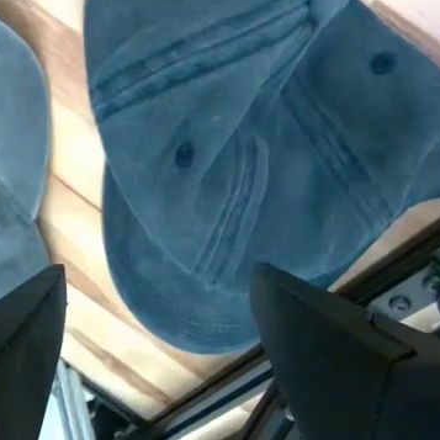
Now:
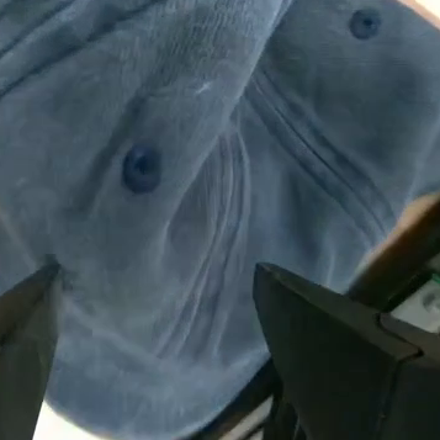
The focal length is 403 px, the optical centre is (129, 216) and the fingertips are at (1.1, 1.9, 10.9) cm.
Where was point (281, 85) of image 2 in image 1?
[318, 103]
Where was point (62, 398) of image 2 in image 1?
[138, 303]
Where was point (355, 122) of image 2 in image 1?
[368, 135]
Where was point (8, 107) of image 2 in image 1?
[122, 115]
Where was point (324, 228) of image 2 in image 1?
[330, 209]
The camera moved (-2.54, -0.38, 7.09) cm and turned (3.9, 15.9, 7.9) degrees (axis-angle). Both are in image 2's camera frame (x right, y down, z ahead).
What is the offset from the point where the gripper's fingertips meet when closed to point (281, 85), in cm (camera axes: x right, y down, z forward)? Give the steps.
Match in image 1: (318, 103)
Lens distortion: small
Without the rotation = (318, 103) rotated by (-3.9, -15.9, -7.9) degrees = (179, 125)
Shift in x = 179 - 281 = -102 px
Pixels from centre = 179 - 129 = 50 px
Depth = (focal length · move right - pixels from centre · move ahead) / shift = (403 · (-2.54) - 50 · 7.09) / (-102) = (-1023.62 - 354.5) / (-102) = -1378.12 / (-102) = 13.5 cm
Right of the camera = (x - centre x) · depth / focal length = (281 - 129) · 13.5 / 403 = 5.1 cm
Down from the camera = (y - centre y) · depth / focal length = (85 - 216) · 13.5 / 403 = -4.4 cm
From the fingertips = (right, down, depth) - fingertips = (5.1, -4.4, 13.5) - (1.1, 1.9, 10.9) = (4.0, -6.3, 2.6) cm
Between the fingers? no
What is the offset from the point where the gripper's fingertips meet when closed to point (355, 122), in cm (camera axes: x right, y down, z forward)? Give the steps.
Match in image 1: (368, 135)
Lens distortion: small
Without the rotation = (368, 135) rotated by (-3.9, -15.9, -7.9) degrees = (224, 149)
Shift in x = 224 - 355 = -131 px
Pixels from centre = 224 - 129 = 95 px
Depth = (focal length · move right - pixels from centre · move ahead) / shift = (403 · (-2.54) - 95 · 7.09) / (-131) = (-1023.62 - 673.55) / (-131) = -1697.17 / (-131) = 13.0 cm
Right of the camera = (x - centre x) · depth / focal length = (355 - 129) · 13.0 / 403 = 7.3 cm
Down from the camera = (y - centre y) · depth / focal length = (122 - 216) · 13.0 / 403 = -3.0 cm
From the fingertips = (right, down, depth) - fingertips = (7.3, -3.0, 13.0) - (1.1, 1.9, 10.9) = (6.2, -4.9, 2.1) cm
Between the fingers? no
